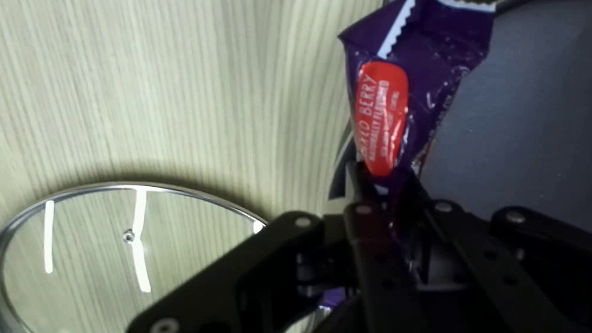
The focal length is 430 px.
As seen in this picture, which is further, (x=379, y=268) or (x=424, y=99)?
(x=424, y=99)

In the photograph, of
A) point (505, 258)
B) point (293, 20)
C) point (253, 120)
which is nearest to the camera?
point (505, 258)

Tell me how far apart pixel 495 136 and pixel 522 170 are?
1.44 inches

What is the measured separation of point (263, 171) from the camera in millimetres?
308

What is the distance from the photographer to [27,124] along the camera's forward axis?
0.958 feet

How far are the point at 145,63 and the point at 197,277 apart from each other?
19.9 cm

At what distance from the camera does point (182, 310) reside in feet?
0.30

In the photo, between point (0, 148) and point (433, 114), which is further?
point (0, 148)

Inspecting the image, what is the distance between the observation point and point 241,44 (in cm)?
25.7

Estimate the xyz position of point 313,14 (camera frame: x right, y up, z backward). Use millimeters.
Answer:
(10, 88, -246)

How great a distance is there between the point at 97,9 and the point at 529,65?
258 mm

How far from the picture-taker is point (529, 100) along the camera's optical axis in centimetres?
27.2

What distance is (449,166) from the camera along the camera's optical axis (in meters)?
0.30

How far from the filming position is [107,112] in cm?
28.6

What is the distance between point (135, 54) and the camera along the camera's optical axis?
0.861ft

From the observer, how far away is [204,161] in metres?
0.30

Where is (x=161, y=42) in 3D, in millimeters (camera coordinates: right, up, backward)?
(-80, 74, -258)

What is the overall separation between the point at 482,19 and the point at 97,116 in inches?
9.63

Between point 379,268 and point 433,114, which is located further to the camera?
point 433,114

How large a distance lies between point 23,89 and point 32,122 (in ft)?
0.08

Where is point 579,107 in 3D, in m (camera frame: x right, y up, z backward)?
(0.182, 0.038, -0.275)

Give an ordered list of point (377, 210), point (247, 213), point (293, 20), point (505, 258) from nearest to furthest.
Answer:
point (505, 258) → point (377, 210) → point (293, 20) → point (247, 213)

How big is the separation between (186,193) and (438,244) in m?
0.23
